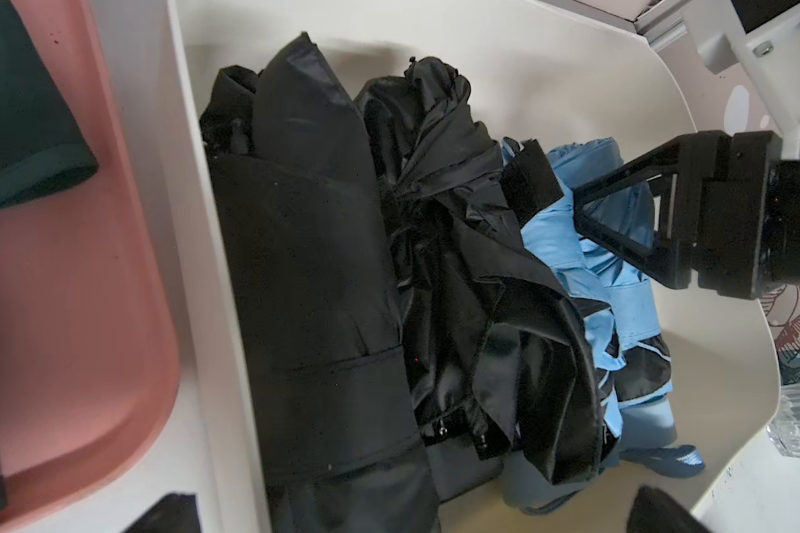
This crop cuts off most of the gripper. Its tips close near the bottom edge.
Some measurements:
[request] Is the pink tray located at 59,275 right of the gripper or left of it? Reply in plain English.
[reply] left
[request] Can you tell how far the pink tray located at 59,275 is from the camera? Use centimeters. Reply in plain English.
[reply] It's about 15.1 centimetres away.
